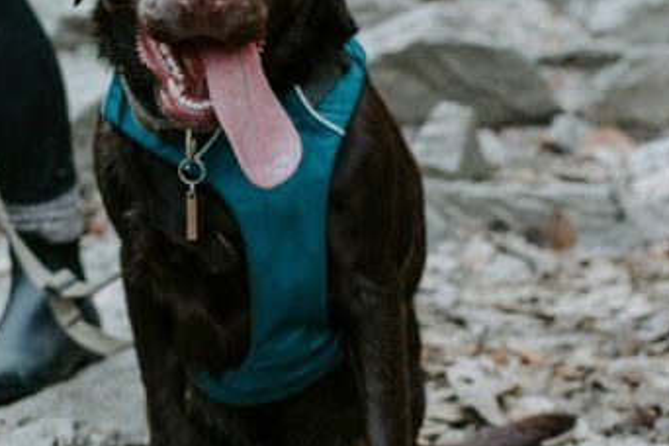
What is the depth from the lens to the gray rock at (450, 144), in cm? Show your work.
Edges: (410, 140), (480, 140)
True span across the view ~ 25.2 cm
Apparent span = 480 - 410 = 70 px
Focal length ~ 1370 px
Distance from the camera = focal length * true span / apparent span = 1370 * 25.2 / 70 = 493.2 cm
